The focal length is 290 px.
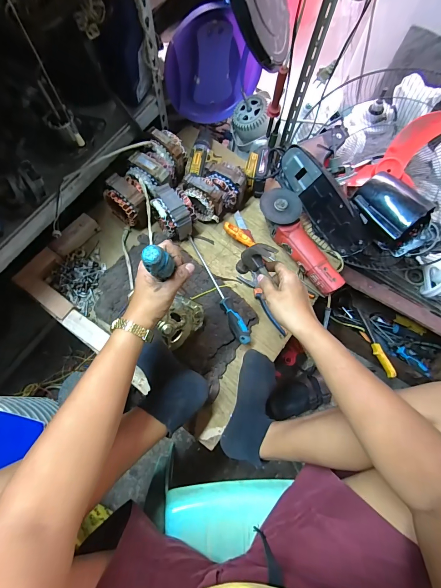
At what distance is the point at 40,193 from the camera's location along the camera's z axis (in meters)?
0.624

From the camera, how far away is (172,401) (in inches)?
18.78

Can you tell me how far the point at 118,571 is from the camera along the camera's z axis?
344 mm

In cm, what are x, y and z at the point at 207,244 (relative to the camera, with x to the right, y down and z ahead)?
(-3.2, -12.8, 73.8)

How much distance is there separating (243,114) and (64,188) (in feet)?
1.725

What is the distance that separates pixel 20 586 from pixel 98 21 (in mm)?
826

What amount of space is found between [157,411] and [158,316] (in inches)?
7.30

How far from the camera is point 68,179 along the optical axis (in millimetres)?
669

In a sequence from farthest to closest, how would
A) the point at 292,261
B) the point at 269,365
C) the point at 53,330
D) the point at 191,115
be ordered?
the point at 53,330, the point at 191,115, the point at 292,261, the point at 269,365

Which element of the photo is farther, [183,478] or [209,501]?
[183,478]

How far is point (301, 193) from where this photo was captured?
71.3 cm

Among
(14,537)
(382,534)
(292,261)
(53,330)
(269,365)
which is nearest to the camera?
(14,537)

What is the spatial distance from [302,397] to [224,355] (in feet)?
1.289

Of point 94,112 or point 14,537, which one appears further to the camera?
point 94,112

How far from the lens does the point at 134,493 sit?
84.1 centimetres

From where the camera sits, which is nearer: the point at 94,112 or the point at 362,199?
the point at 362,199

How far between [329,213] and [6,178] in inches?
27.10

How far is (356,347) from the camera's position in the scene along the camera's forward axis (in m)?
0.966

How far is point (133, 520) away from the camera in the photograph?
1.344 feet

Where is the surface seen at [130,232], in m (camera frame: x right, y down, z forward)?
(-0.230, -0.157, 0.731)

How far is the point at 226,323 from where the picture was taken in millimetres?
658

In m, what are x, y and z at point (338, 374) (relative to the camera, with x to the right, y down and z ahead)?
(0.146, 0.100, 0.352)

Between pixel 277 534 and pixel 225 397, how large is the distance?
251mm
